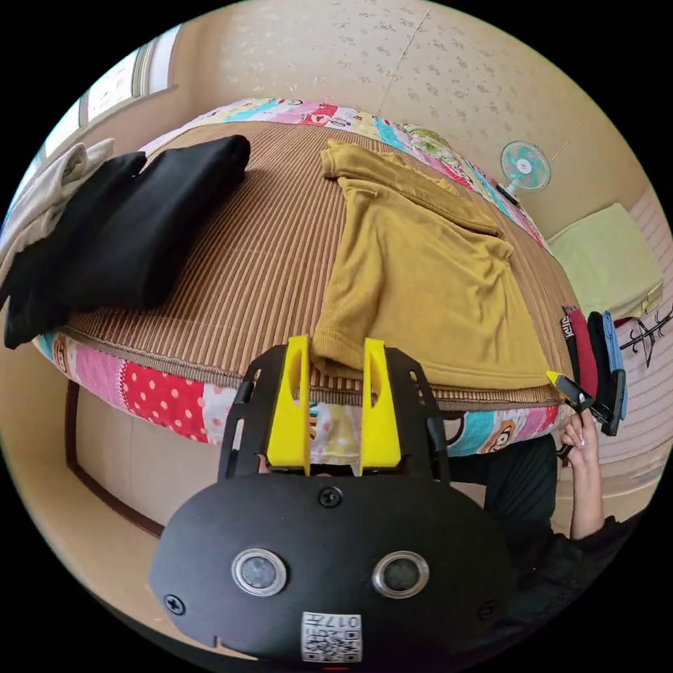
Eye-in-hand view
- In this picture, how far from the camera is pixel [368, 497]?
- 45 millimeters.
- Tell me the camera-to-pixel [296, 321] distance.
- 184 millimeters.
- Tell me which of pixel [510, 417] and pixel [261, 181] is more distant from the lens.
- Pixel [261, 181].
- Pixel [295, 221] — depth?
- 232 millimeters.
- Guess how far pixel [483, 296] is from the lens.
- 256 millimeters.
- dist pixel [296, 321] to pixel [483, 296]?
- 278 millimeters.
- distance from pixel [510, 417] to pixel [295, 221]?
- 412 millimeters.
